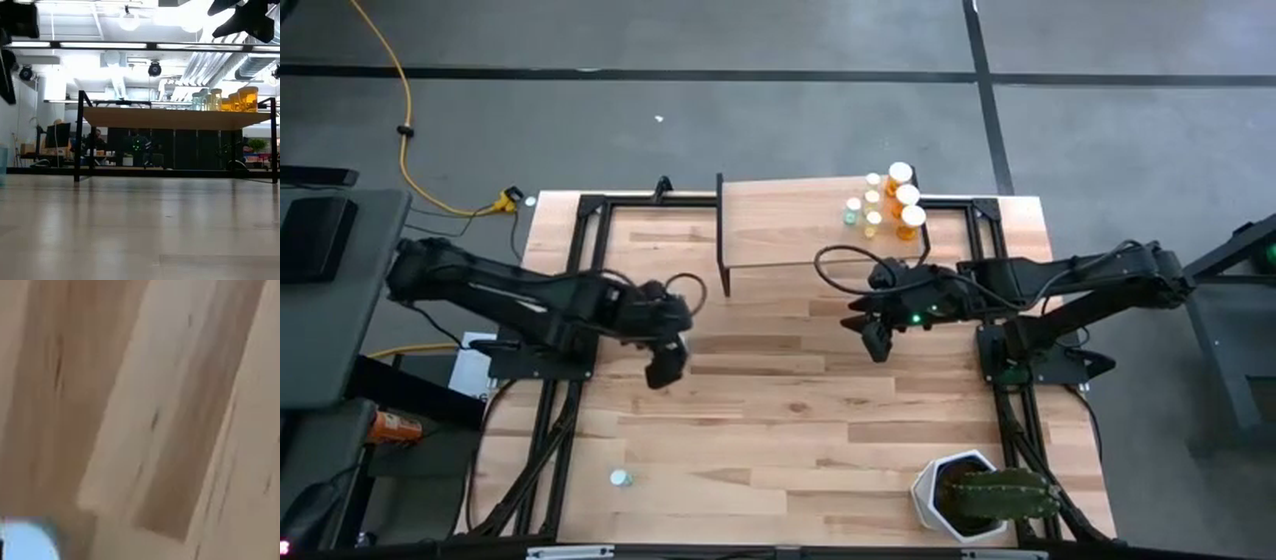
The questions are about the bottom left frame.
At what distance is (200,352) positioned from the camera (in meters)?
0.241

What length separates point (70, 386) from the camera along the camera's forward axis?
235 millimetres

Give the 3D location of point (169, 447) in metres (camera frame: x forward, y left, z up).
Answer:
(0.236, -0.011, -0.011)

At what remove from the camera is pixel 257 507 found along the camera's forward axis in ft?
0.780

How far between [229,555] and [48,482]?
0.253ft

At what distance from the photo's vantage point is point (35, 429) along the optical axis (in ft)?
0.762

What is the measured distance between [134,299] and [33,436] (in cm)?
6.8

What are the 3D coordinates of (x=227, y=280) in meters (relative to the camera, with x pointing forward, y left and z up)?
(0.245, -0.035, 0.056)

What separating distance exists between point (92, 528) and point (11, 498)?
34 millimetres

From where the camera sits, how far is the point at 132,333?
0.785ft

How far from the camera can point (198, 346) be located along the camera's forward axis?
0.791ft

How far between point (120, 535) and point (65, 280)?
0.104m

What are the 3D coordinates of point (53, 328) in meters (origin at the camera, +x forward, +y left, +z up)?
(0.236, 0.035, 0.036)

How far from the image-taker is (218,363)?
24.1cm

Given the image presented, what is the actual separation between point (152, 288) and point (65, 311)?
0.120 feet

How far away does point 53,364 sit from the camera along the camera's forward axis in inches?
9.25

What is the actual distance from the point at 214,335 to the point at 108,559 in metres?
0.098

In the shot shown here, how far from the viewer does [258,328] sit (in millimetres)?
244
